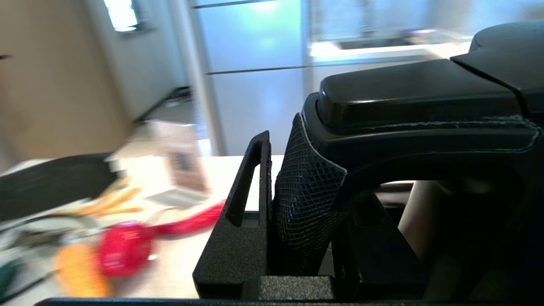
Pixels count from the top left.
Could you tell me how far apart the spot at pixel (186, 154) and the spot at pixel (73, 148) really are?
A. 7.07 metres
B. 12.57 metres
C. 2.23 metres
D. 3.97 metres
C
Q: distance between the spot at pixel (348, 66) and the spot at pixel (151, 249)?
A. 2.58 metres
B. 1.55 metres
B
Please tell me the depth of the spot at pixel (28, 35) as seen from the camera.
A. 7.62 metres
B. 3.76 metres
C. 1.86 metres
C
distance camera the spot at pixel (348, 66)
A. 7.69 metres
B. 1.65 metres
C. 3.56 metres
B
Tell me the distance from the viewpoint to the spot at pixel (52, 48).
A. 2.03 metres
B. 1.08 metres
A
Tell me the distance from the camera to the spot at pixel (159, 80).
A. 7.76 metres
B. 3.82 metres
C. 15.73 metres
B
